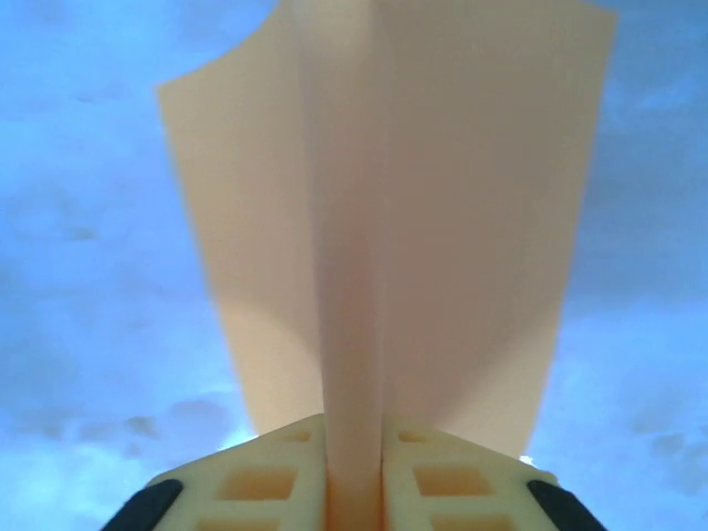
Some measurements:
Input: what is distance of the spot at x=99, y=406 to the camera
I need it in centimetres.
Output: 15.5
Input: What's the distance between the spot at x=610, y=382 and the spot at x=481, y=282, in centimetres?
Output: 4.8
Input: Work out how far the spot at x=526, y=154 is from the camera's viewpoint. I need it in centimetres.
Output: 12.3
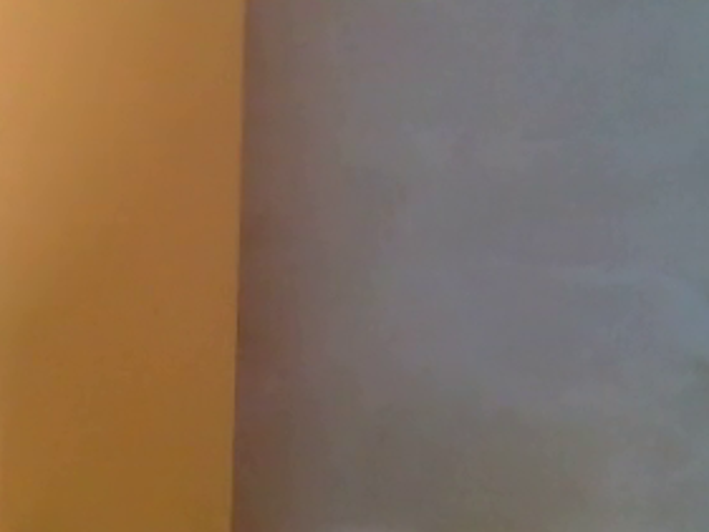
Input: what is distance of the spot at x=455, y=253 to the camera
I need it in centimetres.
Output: 9.8
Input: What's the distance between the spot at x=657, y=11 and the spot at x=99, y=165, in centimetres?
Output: 5.2
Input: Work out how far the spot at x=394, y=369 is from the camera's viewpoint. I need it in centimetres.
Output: 10.2
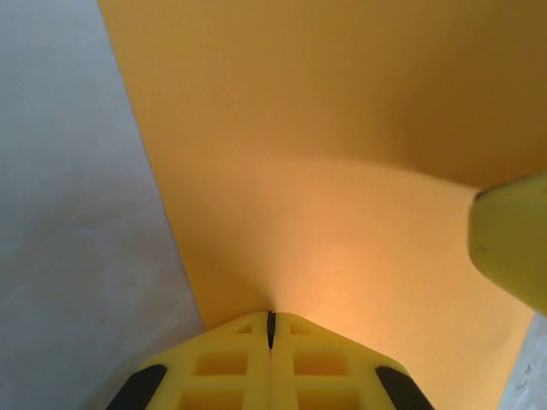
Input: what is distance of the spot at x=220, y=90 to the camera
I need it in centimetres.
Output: 7.2
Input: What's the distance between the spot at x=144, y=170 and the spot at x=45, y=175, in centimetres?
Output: 1.8
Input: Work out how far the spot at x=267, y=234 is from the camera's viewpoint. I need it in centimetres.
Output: 8.6
